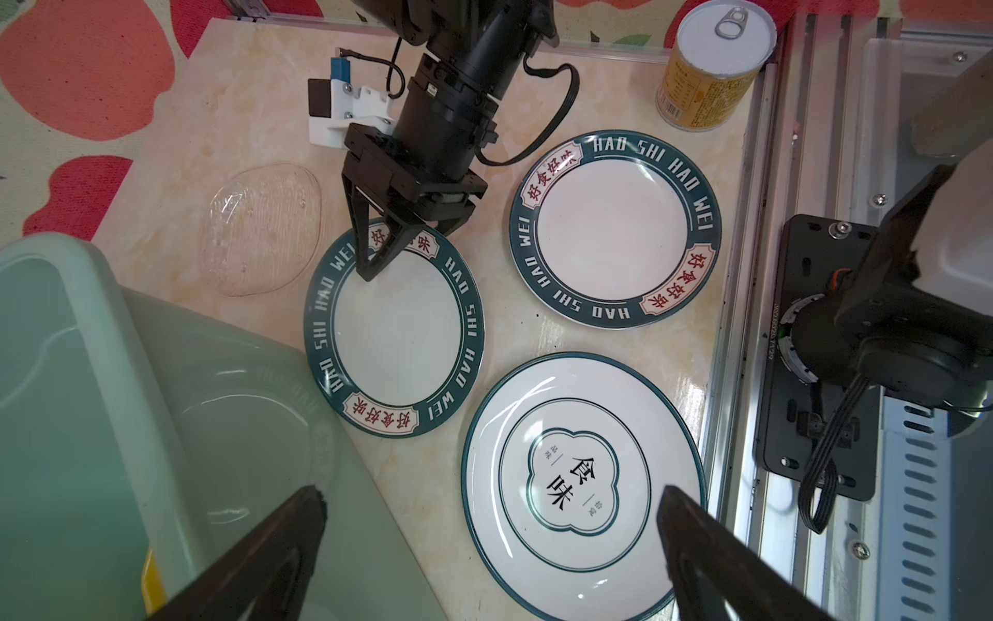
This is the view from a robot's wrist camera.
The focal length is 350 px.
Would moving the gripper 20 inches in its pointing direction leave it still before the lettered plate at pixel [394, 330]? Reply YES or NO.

NO

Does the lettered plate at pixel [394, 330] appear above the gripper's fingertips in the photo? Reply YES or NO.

YES

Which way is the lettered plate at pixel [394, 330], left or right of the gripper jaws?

left

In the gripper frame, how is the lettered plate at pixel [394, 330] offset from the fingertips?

3.4 inches left, 3.3 inches down, 9.0 inches forward

